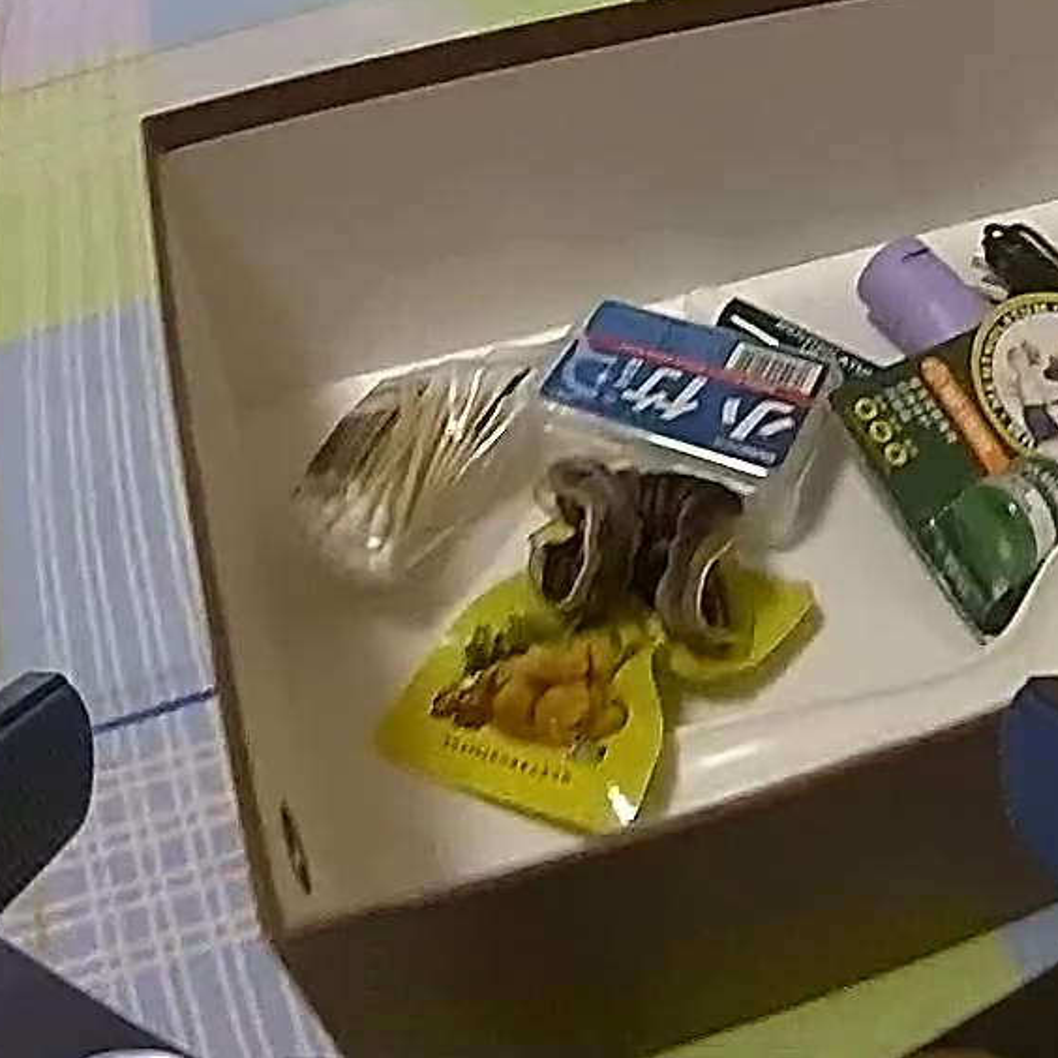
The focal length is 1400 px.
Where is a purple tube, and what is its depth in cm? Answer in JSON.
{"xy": [923, 291], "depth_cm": 42.7}
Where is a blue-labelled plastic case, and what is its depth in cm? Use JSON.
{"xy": [689, 413], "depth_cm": 39.1}
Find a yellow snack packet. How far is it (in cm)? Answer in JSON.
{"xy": [558, 713], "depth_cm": 33.5}
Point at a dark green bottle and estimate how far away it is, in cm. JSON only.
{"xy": [970, 507], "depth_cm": 36.7}
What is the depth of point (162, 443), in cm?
44.1
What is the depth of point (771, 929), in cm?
25.3
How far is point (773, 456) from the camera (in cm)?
37.7
